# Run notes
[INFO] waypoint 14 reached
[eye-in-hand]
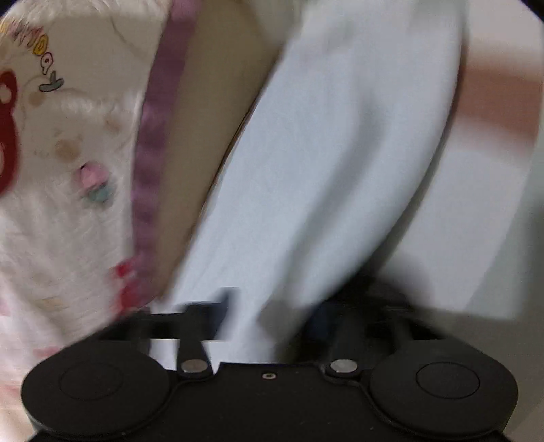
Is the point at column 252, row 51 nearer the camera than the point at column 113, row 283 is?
yep
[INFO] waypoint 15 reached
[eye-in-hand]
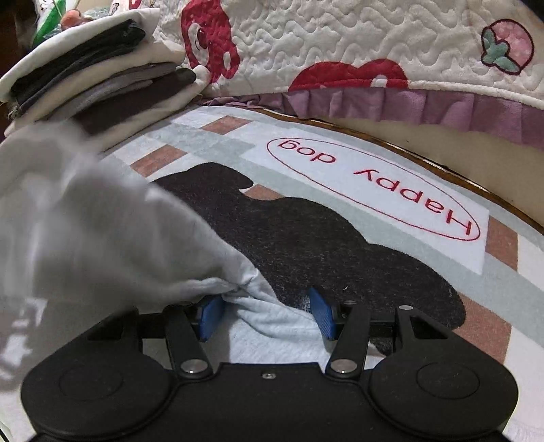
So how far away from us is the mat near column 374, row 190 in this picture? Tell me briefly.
The mat near column 374, row 190 sits about 231 millimeters away.
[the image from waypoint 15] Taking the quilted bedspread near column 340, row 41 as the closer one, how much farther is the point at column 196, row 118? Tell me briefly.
Around 174 millimeters, I think.
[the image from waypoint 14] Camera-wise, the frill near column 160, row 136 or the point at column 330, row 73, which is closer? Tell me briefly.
Should be the point at column 330, row 73.
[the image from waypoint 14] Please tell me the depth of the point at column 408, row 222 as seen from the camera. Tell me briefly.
Depth: 124 millimeters.
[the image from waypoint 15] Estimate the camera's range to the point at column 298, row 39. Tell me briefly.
I'd estimate 280 millimeters.
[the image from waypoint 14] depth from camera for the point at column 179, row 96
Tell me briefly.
I'd estimate 308 millimeters.
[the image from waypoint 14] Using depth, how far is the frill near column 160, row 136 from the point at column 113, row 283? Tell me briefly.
Approximately 274 millimeters.
